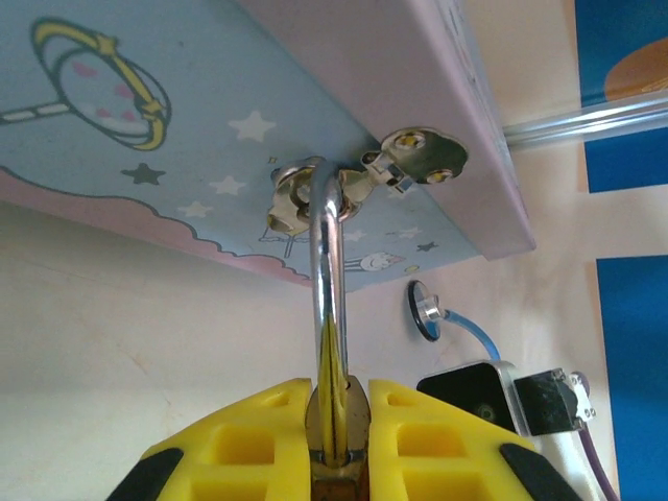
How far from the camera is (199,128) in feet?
0.205

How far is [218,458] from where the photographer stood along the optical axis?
2.66 inches

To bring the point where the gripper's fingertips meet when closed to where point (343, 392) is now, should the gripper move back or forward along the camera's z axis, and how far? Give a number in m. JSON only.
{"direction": "back", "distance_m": 0.023}

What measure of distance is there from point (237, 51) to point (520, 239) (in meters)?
0.107

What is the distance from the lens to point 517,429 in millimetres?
156

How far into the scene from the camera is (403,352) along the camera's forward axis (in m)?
0.270

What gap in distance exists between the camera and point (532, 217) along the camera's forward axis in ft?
2.242

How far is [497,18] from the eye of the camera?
538 mm

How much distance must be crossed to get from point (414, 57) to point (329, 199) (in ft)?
0.087

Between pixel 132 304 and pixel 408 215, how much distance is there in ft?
0.255

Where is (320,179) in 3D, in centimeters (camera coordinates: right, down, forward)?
(-0.2, -1.2, 7.2)

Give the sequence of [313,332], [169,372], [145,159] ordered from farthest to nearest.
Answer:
[313,332] → [169,372] → [145,159]

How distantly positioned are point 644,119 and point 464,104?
30.18 inches

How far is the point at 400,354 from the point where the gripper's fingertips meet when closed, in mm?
178

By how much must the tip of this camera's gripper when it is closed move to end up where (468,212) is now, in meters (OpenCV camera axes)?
(0.032, -0.044, 0.009)

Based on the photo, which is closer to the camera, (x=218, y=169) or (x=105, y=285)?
(x=218, y=169)

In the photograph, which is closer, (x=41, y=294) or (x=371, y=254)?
(x=41, y=294)

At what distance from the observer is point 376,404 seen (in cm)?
7.8

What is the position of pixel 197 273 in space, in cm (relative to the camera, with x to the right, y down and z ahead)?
(-4.4, 0.8, 13.1)

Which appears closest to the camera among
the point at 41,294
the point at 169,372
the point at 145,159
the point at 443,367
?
the point at 145,159

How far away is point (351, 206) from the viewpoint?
0.086m

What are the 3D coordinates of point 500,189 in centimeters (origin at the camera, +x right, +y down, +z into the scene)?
(3.7, -1.4, 9.2)

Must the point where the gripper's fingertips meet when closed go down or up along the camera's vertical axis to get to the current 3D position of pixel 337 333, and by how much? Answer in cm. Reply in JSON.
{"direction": "up", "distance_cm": 2.0}

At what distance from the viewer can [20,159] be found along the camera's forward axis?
0.063 metres

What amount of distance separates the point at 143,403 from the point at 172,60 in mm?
95

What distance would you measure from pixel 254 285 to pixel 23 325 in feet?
0.245

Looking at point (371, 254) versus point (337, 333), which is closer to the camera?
point (337, 333)
